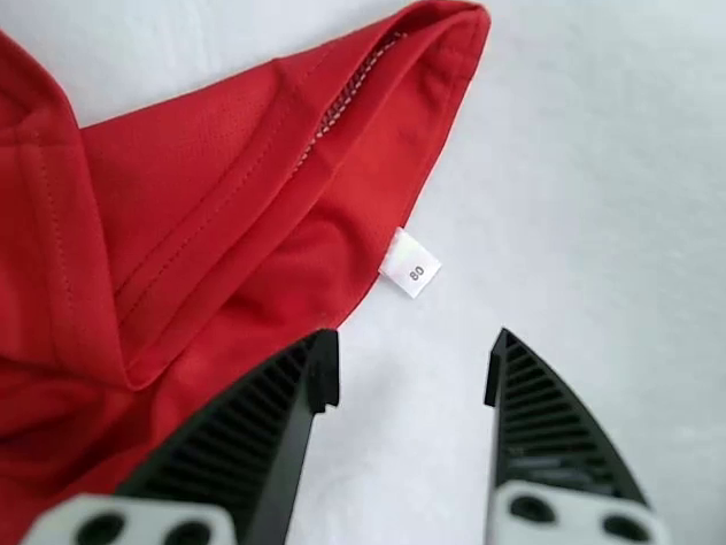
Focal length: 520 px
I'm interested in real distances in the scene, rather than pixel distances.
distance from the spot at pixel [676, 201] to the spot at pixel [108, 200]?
around 0.166m

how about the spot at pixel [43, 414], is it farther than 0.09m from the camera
yes

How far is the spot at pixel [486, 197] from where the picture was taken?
around 0.157m

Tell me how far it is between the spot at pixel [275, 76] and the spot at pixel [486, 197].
around 0.070m

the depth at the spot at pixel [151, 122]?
around 0.151m

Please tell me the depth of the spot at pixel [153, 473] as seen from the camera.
around 0.084m

